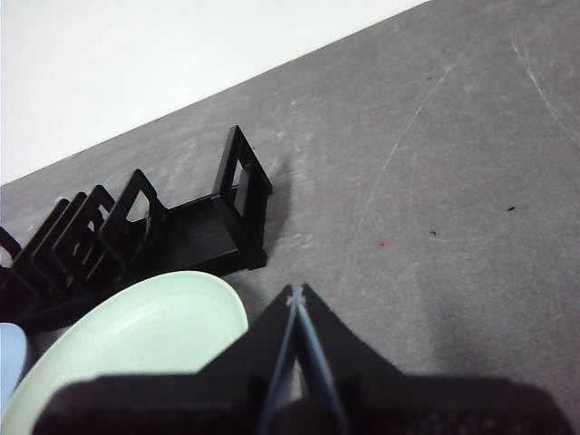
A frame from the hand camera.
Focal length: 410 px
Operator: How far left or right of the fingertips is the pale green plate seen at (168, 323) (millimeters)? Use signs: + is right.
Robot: -102
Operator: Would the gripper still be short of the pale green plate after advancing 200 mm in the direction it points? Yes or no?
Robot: No.
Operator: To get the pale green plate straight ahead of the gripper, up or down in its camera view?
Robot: down
